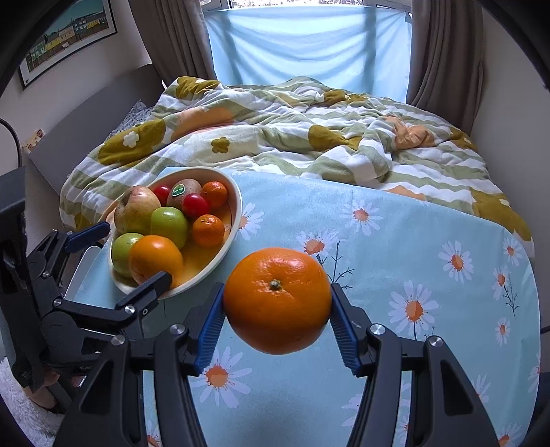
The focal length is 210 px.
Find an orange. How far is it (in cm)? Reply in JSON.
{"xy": [277, 298], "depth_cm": 9.0}
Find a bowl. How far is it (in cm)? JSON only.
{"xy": [199, 261], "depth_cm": 22.6}
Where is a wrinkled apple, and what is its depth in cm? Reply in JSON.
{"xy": [136, 205], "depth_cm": 21.3}
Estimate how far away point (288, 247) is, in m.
0.232
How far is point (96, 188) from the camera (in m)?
0.613
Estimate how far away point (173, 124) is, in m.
0.686
